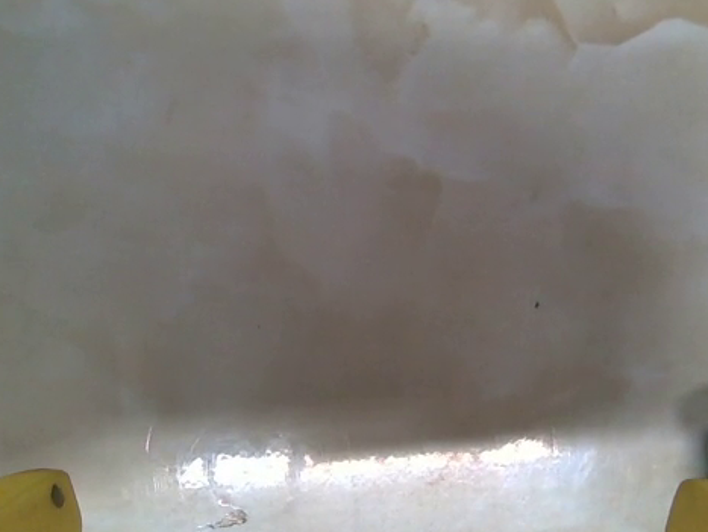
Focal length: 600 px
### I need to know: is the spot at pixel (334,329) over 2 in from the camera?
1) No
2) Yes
2)

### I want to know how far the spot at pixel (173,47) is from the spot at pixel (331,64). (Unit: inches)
1.0 in

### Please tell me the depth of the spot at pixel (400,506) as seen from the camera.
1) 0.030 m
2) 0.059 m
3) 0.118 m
3)

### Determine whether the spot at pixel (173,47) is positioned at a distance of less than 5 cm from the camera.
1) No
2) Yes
1)

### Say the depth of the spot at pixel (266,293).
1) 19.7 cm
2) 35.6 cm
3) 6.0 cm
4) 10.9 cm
4)

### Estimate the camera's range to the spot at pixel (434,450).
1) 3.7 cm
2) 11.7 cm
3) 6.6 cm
2)

